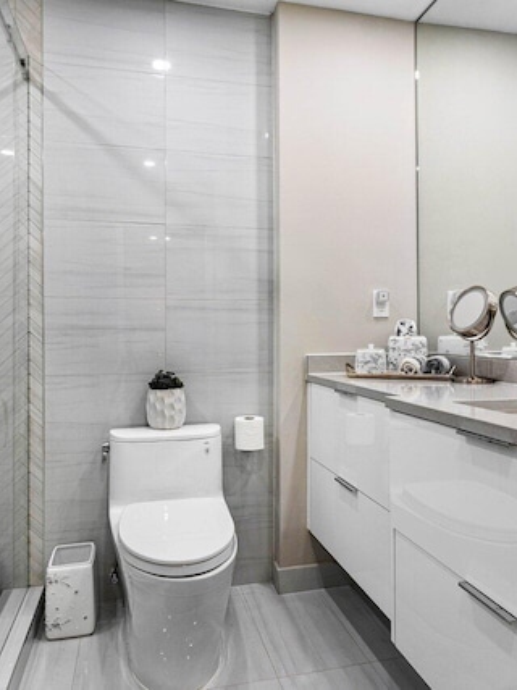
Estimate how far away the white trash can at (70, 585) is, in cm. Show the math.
Edge pixels: (72, 543), (71, 638)
True size ≈ 34.3 cm
Size in pixels = √((72 − 71)² + (638 − 543)²) = 95 px
Focal length ≈ 530 px
Distance from the camera = focal length × true size / size in pixels = 530 × 34.3 / 95 = 191.4 cm
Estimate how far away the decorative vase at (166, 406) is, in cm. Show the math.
Edge pixels: (166, 389), (166, 430)
True size ≈ 16.0 cm
Size in pixels = 430 − 389 = 41 px
Distance from the camera = focal length × true size / size in pixels = 530 × 16.0 / 41 = 206.8 cm
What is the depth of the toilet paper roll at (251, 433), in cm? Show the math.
Edge pixels: (249, 414), (249, 452)
True size ≈ 15.3 cm
Size in pixels = 452 − 414 = 38 px
Distance from the camera = focal length × true size / size in pixels = 530 × 15.3 / 38 = 213.4 cm
